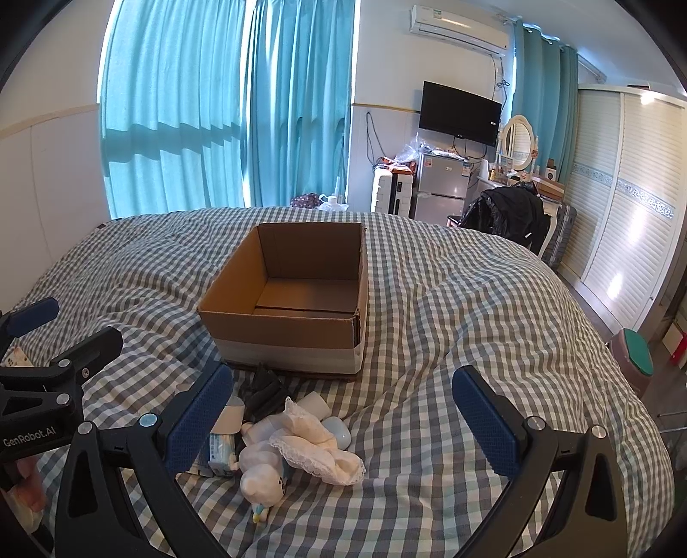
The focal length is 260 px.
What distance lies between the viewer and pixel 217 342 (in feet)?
0.991

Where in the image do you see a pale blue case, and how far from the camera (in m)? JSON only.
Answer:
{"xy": [339, 431], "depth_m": 0.245}

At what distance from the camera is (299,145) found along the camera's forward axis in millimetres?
2156

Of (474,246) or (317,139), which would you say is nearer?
(474,246)

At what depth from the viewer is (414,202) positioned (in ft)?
6.328

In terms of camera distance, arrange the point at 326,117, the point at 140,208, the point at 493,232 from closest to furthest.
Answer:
the point at 140,208
the point at 493,232
the point at 326,117

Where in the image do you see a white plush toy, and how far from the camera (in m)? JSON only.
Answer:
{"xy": [262, 467], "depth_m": 0.185}

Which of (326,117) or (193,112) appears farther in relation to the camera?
(326,117)

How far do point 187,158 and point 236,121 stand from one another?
85.2cm

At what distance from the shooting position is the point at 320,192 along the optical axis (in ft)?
7.922

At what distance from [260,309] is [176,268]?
212mm

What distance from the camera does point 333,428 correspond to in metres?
0.251

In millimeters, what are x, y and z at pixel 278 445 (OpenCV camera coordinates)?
(-56, 135, 194)

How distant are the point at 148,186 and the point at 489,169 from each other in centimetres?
243.0

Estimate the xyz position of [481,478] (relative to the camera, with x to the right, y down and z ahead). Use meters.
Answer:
(0.108, 0.148, 0.147)

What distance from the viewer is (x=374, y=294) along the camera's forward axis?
46.0 centimetres

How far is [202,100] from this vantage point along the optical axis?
1.183 metres

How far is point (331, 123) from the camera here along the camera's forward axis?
203.8 centimetres

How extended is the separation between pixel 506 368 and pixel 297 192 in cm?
247.6

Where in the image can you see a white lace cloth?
[313, 447]
